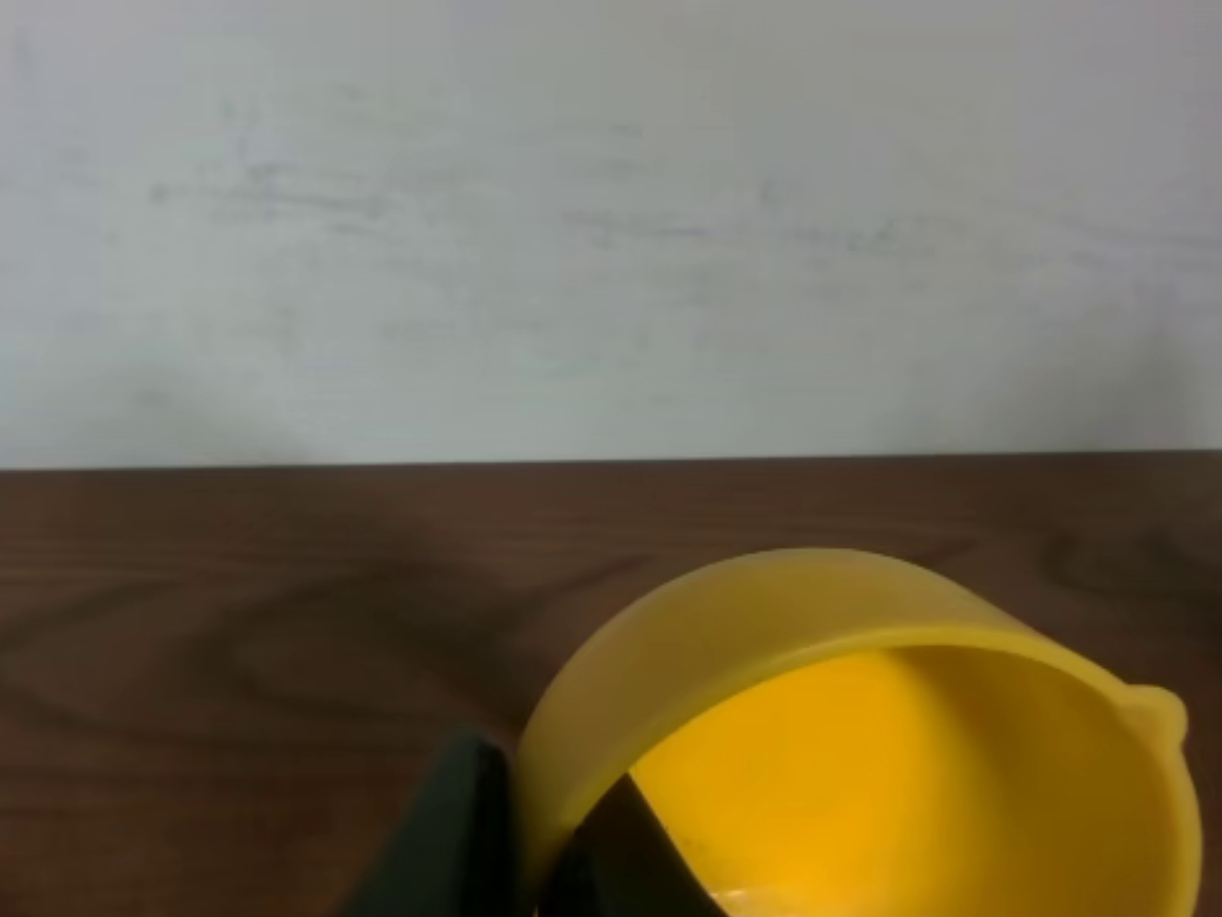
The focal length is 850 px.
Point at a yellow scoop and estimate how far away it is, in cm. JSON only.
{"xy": [915, 782], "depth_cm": 10.7}
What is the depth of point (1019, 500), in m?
0.517
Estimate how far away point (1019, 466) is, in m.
0.541
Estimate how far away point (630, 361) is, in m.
0.410
